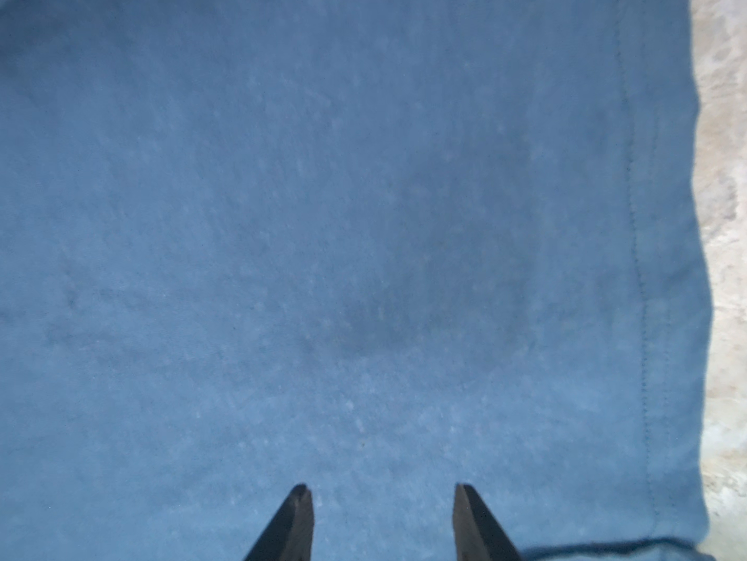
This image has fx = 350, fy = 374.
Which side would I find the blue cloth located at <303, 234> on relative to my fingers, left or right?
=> Looks like left.
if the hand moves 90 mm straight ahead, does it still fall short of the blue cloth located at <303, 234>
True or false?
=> False.
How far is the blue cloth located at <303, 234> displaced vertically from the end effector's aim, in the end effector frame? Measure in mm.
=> I'd say 53 mm up.
